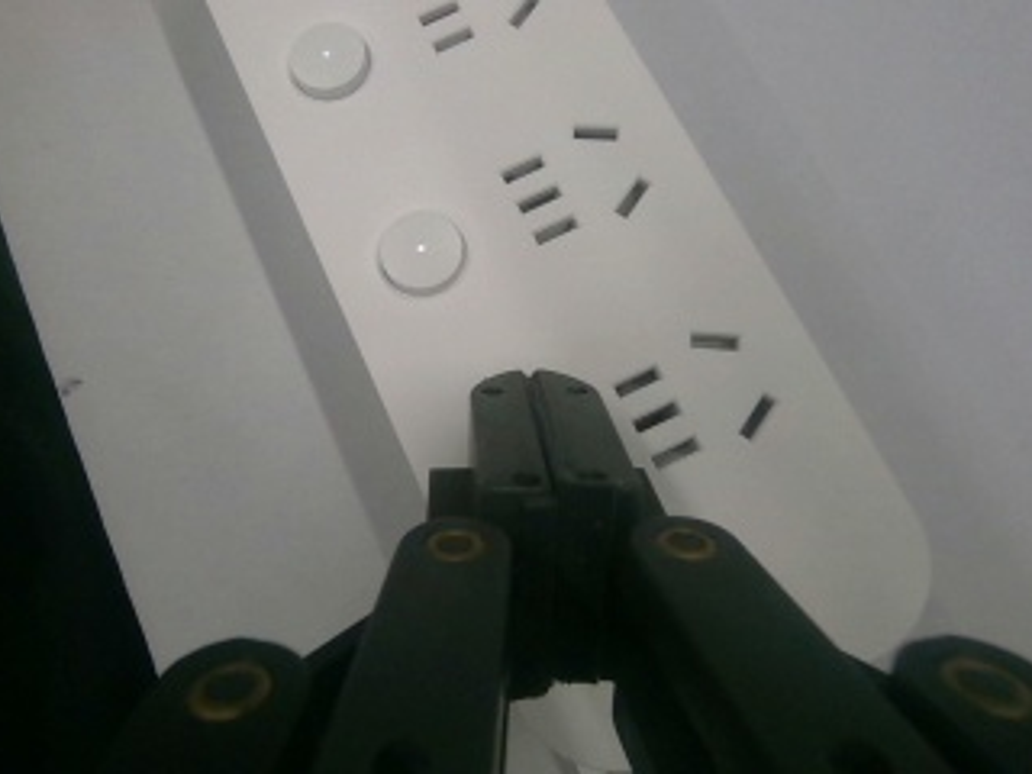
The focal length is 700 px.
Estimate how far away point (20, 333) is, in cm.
21.7
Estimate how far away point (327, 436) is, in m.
0.147
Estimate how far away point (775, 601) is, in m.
0.061
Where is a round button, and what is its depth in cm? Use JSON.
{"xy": [327, 56], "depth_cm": 12.8}
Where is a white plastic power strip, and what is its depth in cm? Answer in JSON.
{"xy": [466, 111], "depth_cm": 12.6}
